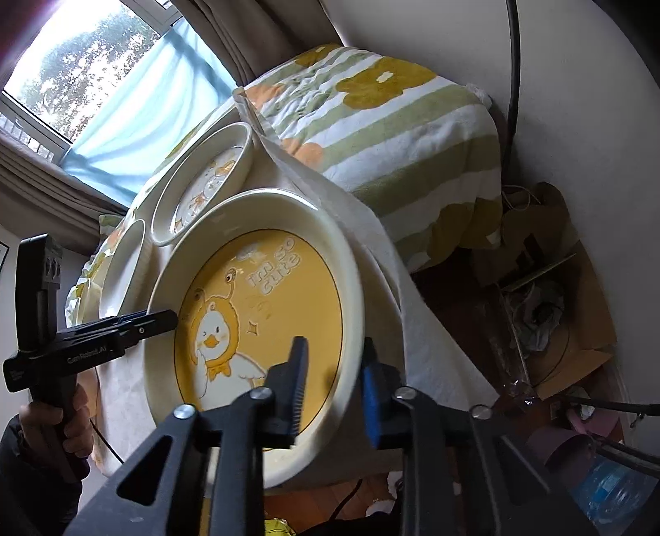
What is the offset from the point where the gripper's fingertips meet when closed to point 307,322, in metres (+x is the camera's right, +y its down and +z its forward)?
(-0.014, -0.014, 0.007)

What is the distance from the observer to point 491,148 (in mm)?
390

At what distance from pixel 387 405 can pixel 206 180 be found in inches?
11.90

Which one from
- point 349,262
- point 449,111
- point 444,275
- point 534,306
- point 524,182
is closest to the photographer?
point 349,262

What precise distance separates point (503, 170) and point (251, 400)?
2.126 ft

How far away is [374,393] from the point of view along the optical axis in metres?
0.079

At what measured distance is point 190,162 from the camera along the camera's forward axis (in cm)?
28.9

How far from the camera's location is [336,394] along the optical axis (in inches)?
3.57

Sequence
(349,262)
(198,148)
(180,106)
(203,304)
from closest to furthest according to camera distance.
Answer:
1. (349,262)
2. (203,304)
3. (198,148)
4. (180,106)

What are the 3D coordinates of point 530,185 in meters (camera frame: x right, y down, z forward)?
(0.479, -0.229, 0.434)

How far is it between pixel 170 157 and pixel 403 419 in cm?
129.4

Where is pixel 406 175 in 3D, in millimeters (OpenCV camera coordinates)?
(142, -197, 430)

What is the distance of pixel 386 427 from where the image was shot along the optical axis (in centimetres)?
6.7

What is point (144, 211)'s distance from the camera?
328mm

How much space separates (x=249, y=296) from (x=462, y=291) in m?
0.778

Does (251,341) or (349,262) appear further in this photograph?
(251,341)

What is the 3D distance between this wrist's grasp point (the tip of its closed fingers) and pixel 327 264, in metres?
0.046

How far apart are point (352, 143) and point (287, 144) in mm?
185

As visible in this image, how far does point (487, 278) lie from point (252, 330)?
735 millimetres

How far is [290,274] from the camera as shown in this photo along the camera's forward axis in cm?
15.1

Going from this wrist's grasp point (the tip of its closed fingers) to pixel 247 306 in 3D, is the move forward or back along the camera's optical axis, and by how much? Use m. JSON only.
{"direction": "forward", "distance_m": 0.029}

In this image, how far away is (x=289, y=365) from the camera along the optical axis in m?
0.098

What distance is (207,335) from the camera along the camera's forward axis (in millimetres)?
168

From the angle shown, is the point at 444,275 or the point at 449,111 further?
the point at 444,275

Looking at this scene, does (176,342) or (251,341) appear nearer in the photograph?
(251,341)

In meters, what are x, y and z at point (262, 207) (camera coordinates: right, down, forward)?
(-0.045, -0.048, 0.158)

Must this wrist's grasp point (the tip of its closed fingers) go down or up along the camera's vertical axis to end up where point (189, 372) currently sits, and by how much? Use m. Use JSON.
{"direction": "down", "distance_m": 0.034}
